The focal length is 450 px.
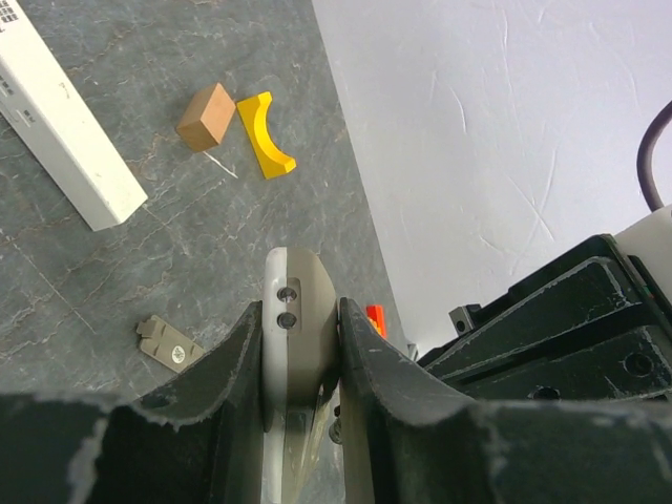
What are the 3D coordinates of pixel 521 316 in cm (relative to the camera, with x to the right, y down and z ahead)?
(7.4, 2.6, 18.6)

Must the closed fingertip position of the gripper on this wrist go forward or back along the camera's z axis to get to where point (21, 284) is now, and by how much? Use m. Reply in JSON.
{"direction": "forward", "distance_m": 0.056}

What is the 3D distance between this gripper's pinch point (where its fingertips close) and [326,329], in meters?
0.030

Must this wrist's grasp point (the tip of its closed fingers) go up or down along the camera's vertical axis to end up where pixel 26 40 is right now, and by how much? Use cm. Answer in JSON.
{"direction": "up", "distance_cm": 11.8}

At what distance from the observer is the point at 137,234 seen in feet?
0.904

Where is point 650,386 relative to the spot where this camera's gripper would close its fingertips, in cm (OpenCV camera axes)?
(11.7, 2.7, 1.0)

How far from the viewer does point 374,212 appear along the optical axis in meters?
0.763

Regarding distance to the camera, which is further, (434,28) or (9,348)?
(434,28)

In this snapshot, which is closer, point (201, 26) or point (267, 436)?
point (267, 436)

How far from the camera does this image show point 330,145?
0.616 metres

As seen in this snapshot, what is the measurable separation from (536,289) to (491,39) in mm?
556

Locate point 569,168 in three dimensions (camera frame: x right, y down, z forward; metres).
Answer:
(0.329, -0.118, 0.659)

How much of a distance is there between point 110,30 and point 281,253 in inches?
9.78

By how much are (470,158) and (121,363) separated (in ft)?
1.925

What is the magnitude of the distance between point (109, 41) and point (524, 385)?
306 mm

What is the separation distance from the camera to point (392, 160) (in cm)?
72.7

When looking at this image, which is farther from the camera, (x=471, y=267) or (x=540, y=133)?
(x=471, y=267)

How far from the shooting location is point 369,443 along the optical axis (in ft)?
0.243

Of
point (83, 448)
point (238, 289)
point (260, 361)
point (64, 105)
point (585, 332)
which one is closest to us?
point (83, 448)

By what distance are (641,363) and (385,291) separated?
0.562 meters

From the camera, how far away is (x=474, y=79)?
0.661 meters

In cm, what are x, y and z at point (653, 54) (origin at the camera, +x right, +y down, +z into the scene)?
(39.8, -24.9, 59.0)

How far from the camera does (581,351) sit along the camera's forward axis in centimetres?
17.2

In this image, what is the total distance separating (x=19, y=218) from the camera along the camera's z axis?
20.9 cm

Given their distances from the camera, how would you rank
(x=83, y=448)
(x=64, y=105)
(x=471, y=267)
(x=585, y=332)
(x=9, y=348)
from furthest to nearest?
1. (x=471, y=267)
2. (x=64, y=105)
3. (x=9, y=348)
4. (x=585, y=332)
5. (x=83, y=448)

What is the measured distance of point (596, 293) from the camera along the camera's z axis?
173mm

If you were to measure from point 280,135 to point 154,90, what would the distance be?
185 millimetres
